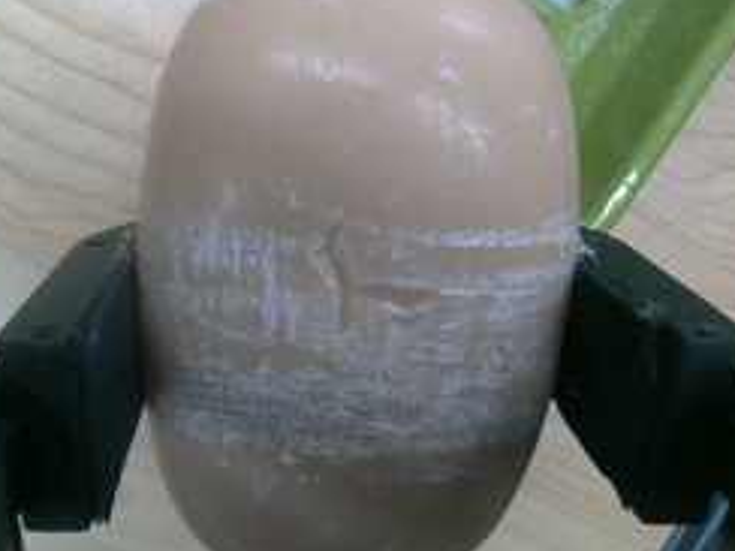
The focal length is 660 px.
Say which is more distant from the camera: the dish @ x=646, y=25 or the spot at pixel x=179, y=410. dish @ x=646, y=25
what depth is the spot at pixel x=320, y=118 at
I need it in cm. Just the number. 6.6
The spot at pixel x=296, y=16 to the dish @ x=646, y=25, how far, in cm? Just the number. 12.5
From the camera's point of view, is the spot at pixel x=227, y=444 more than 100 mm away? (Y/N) N.
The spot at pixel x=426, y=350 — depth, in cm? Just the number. 7.4
